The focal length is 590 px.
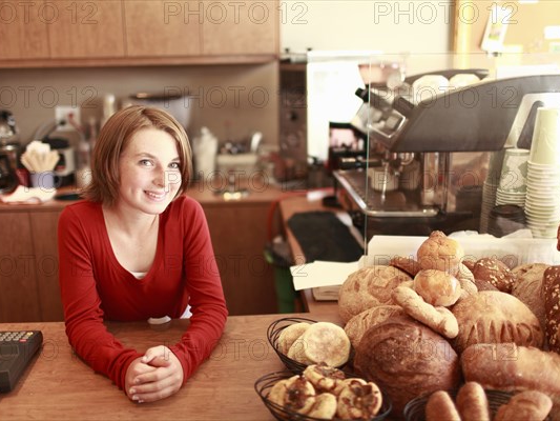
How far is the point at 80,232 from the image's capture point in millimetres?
1370

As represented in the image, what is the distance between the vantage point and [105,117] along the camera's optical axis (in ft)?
9.92

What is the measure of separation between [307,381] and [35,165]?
2.29 metres

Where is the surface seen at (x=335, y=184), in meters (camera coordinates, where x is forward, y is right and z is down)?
(2.67, 0.25, -0.12)

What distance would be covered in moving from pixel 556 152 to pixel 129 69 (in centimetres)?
231

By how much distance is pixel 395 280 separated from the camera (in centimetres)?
121

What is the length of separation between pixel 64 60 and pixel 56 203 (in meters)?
0.70

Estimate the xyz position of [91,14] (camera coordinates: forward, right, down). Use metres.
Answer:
(2.75, -0.89, -0.93)

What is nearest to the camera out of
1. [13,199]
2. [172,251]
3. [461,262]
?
[461,262]

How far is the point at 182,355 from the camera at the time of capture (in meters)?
1.14

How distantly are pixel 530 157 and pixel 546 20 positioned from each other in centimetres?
149

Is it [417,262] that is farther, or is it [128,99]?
[128,99]

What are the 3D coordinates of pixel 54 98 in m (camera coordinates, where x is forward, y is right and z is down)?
(3.14, -1.22, -0.60)

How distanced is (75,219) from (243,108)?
1942 mm

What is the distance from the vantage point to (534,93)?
1.51 m

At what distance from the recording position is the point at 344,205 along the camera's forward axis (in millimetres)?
2428

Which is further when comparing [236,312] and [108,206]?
[236,312]

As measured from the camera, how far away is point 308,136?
110 inches

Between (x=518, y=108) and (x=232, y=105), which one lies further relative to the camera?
(x=232, y=105)

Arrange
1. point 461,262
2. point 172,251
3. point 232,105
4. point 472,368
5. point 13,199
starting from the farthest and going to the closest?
point 232,105
point 13,199
point 172,251
point 461,262
point 472,368

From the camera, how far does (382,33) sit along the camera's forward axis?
298cm

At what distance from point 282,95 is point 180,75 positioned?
1.95 feet

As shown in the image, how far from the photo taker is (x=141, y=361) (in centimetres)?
110
